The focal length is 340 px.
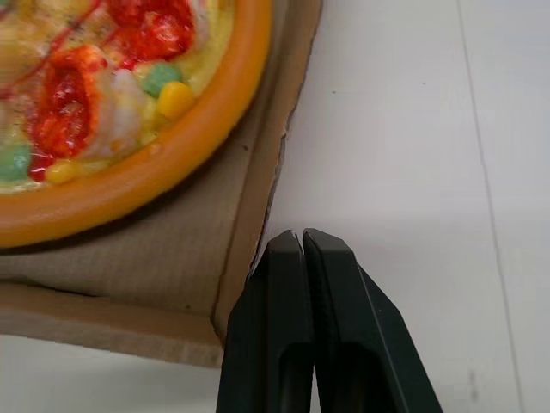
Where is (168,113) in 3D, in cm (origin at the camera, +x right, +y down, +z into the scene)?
(-3.2, -2.9, 10.2)

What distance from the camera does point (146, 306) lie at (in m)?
0.103

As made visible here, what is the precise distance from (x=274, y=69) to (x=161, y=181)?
5.6cm

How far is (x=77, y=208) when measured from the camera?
0.094 metres

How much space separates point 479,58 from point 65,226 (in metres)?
0.189

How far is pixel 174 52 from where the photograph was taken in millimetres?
105

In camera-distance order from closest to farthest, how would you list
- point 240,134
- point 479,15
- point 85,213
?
point 85,213, point 240,134, point 479,15

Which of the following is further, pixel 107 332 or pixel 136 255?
pixel 136 255

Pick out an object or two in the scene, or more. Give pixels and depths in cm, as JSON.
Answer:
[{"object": "pizza", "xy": [129, 104], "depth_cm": 9.8}]

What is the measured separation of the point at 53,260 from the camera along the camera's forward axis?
104 mm

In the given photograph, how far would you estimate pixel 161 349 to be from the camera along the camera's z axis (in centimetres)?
8.0

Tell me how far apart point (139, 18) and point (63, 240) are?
0.243ft

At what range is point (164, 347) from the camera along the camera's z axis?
0.263ft

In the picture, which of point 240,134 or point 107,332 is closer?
point 107,332

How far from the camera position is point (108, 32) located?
10.5 centimetres

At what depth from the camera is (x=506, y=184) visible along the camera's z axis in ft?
0.492

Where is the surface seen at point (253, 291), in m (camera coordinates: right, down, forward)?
(-0.004, 0.018, 0.071)

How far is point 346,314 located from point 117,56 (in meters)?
0.100
